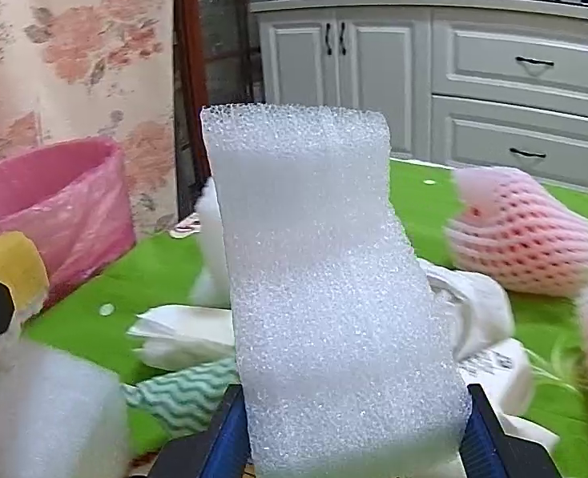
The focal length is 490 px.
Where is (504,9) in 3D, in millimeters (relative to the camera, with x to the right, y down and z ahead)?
(661, -770, 1391)

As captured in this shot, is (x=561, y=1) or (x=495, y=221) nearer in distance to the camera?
(x=495, y=221)

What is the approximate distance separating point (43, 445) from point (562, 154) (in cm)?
170.2

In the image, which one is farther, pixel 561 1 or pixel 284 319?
pixel 561 1

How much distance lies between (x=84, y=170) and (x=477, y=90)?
143.0cm

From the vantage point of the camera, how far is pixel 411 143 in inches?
71.32

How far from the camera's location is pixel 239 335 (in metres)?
0.120

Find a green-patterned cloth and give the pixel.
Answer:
(183, 389)

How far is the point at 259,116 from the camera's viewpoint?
0.129 m

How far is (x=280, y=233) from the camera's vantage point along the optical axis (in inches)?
5.15

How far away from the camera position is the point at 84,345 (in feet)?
0.996

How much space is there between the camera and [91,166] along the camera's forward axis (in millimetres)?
499

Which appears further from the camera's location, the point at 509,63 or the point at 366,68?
the point at 366,68

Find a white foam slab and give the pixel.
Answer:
[331, 309]

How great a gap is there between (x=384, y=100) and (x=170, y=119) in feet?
3.929

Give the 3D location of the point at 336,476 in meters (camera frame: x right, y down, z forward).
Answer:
(0.008, 0.053, 0.101)

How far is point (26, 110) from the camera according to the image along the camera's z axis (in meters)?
0.546

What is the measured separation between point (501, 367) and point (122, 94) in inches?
26.84

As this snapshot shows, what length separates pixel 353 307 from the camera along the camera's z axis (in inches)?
4.60
